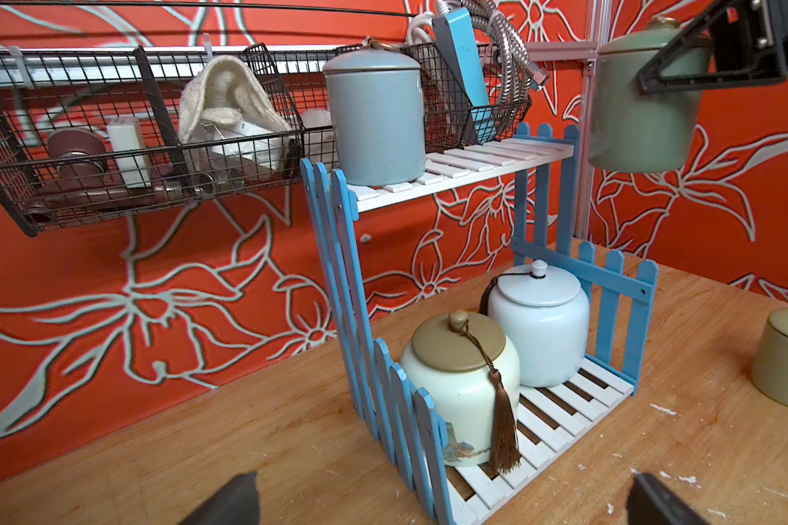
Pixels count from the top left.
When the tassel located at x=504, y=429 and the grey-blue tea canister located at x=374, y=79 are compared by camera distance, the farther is the tassel.
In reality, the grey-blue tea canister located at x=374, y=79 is 7.3 centimeters wide.
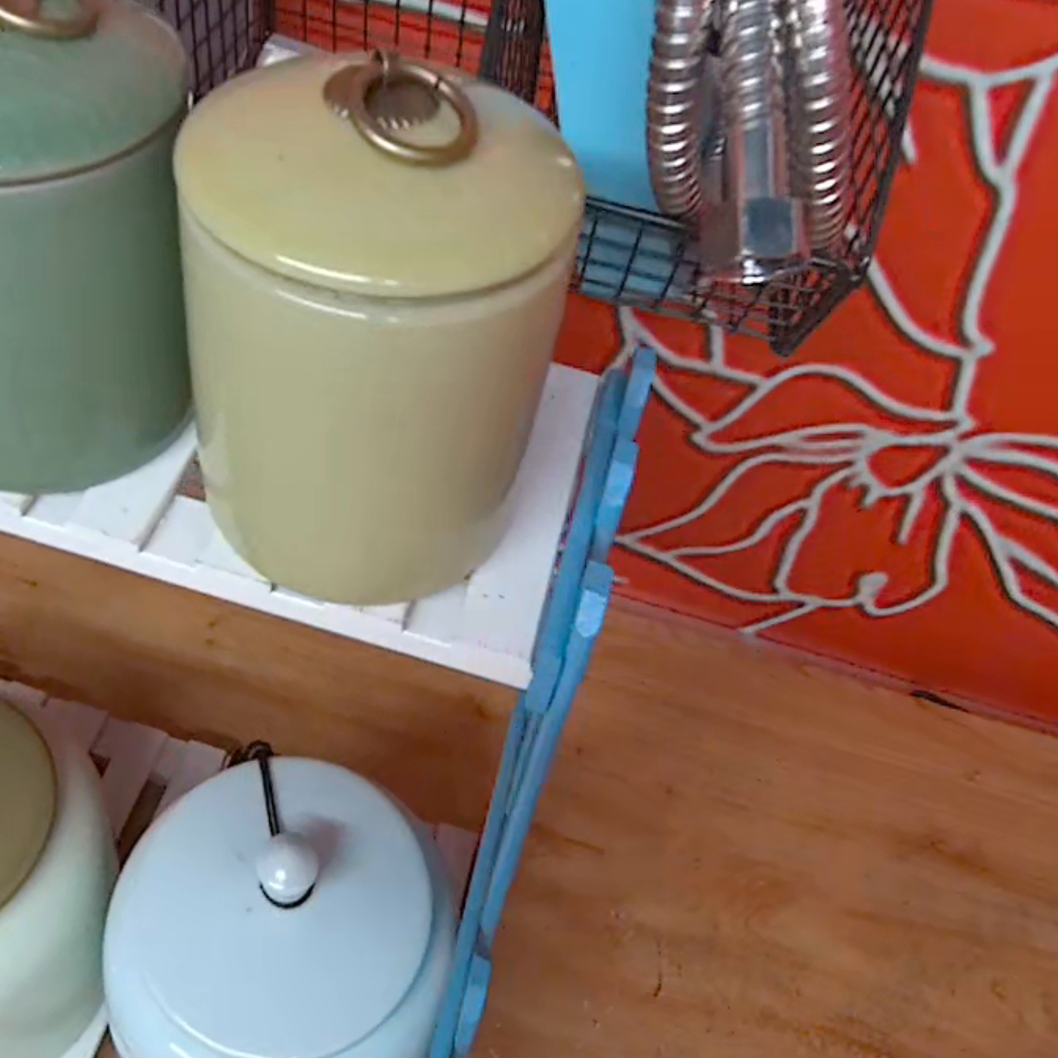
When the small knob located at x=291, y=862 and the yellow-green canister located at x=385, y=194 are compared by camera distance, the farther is the small knob.
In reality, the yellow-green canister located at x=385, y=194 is 7.2 centimeters wide.
